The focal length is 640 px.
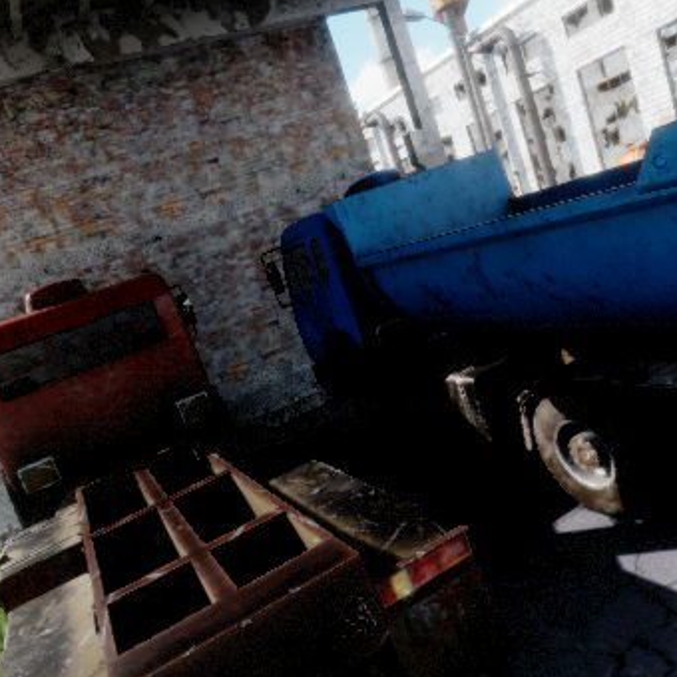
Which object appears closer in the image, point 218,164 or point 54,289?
point 54,289

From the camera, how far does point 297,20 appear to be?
13150 mm

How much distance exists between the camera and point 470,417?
276 inches

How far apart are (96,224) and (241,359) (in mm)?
3825

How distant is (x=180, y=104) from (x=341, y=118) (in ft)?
11.5

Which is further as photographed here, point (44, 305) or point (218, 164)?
point (218, 164)

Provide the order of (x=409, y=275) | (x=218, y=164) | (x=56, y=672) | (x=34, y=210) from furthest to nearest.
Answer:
(x=218, y=164) > (x=34, y=210) > (x=409, y=275) > (x=56, y=672)

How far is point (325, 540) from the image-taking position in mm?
3758

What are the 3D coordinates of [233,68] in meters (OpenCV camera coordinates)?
(-2.14, -5.47, 13.21)

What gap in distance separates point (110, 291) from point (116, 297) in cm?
12

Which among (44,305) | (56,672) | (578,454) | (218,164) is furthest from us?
(218,164)

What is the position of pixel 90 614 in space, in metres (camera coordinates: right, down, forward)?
(-1.74, 1.94, 4.38)

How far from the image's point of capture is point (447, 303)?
7.45 meters

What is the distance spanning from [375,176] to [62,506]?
6.34m

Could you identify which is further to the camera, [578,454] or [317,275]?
[317,275]

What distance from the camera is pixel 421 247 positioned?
23.0 feet

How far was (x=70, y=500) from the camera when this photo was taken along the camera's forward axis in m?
7.61

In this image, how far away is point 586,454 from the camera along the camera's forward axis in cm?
597

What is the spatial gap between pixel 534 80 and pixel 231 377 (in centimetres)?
2843

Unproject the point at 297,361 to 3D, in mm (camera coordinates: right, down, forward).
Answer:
(-894, 519, 13763)

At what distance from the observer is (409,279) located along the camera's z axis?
7.71 meters

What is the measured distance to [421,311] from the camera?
8.15m

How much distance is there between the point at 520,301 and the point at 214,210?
8238 mm
